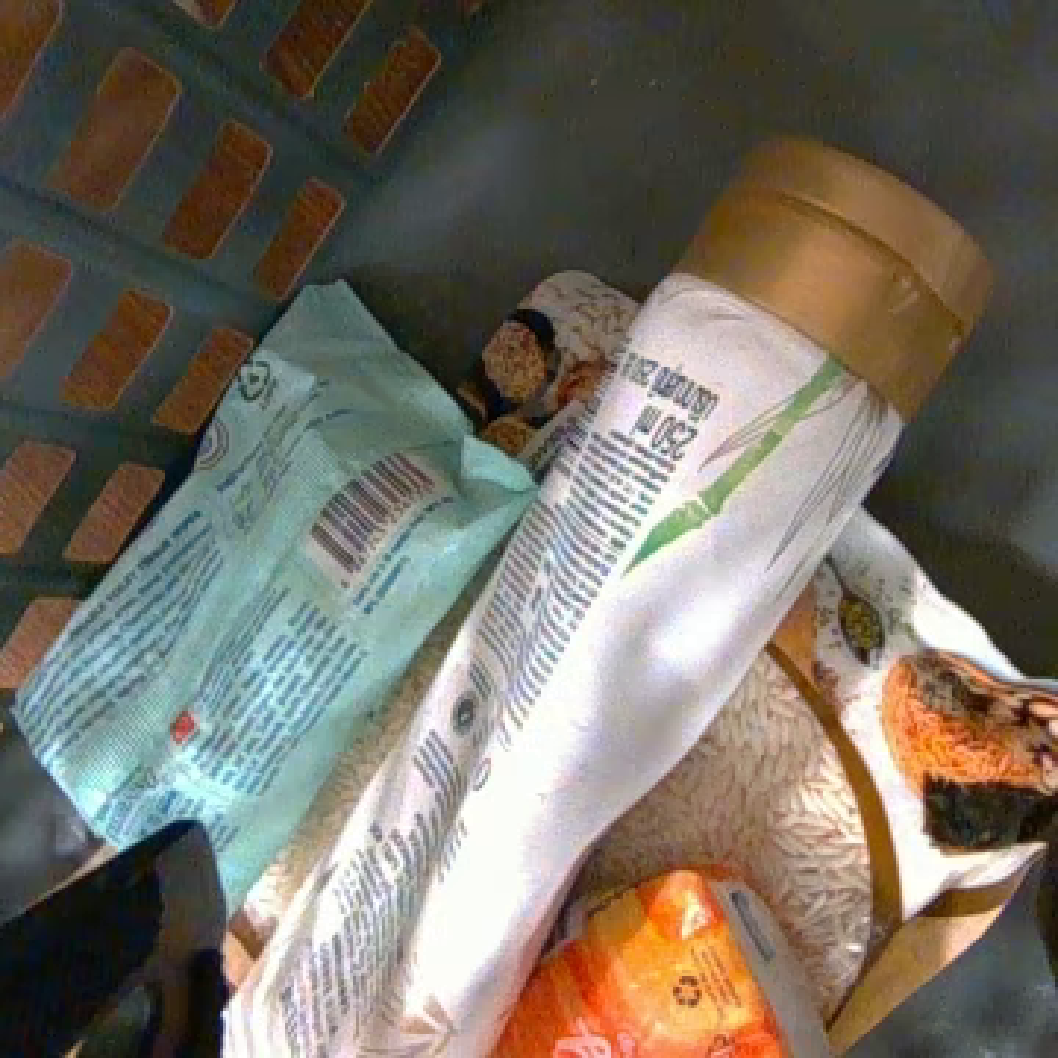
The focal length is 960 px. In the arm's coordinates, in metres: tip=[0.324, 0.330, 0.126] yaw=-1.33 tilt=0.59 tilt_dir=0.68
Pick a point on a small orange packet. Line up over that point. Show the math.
Small orange packet: at (671, 983)
Going straight down, the gripper lands at: (752, 751)
Gap right in the picture ≈ -0.009 m
Gap up in the picture ≈ -0.034 m
Picture right, in the arm's axes = (cos(yaw), sin(yaw)) = (cos(-1.33), sin(-1.33)) = (0.238, -0.971)
Picture up, in the arm's axes = (-sin(yaw), cos(yaw)) = (0.971, 0.238)
Move = gap right * picture right + gap up * picture up = -0.009 * (0.238, -0.971) + (-0.034) * (0.971, 0.238) = (-0.035, 0.001) m
Goal = tip + move = (0.324, 0.330) + (-0.035, 0.001) = (0.289, 0.331) m
Distance to move = sqrt((-0.035)^2 + 0.001^2) = 0.035 m
Lined up already (within 0.02 m)? 0.035 >= 0.02, so no
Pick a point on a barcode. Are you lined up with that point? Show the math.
Barcode: at (383, 495)
Going straight down, the gripper lands at: (752, 751)
Gap right in the picture ≈ -0.066 m
Gap up in the picture ≈ 0.045 m
Picture right, in the arm's axes = (cos(yaw), sin(yaw)) = (cos(-1.33), sin(-1.33)) = (0.238, -0.971)
Picture up, in the arm's axes = (-sin(yaw), cos(yaw)) = (0.971, 0.238)
Move = gap right * picture right + gap up * picture up = -0.066 * (0.238, -0.971) + 0.045 * (0.971, 0.238) = (0.028, 0.075) m
Goal = tip + move = (0.324, 0.330) + (0.028, 0.075) = (0.352, 0.405) m
Distance to move = sqrt(0.028^2 + 0.075^2) = 0.080 m
Lined up (within 0.02 m)? 0.080 >= 0.02, so no
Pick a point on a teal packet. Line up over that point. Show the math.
Teal packet: at (207, 689)
Going straight down, the gripper lands at: (752, 751)
Gap right in the picture ≈ -0.103 m
Gap up in the picture ≈ 0.009 m
Picture right, in the arm's axes = (cos(yaw), sin(yaw)) = (cos(-1.33), sin(-1.33)) = (0.238, -0.971)
Picture up, in the arm's axes = (-sin(yaw), cos(yaw)) = (0.971, 0.238)
Move = gap right * picture right + gap up * picture up = -0.103 * (0.238, -0.971) + 0.009 * (0.971, 0.238) = (-0.016, 0.102) m
Goal = tip + move = (0.324, 0.330) + (-0.016, 0.102) = (0.308, 0.432) m
Distance to move = sqrt((-0.016)^2 + 0.102^2) = 0.103 m
Lined up already (within 0.02 m)? 0.103 >= 0.02, so no
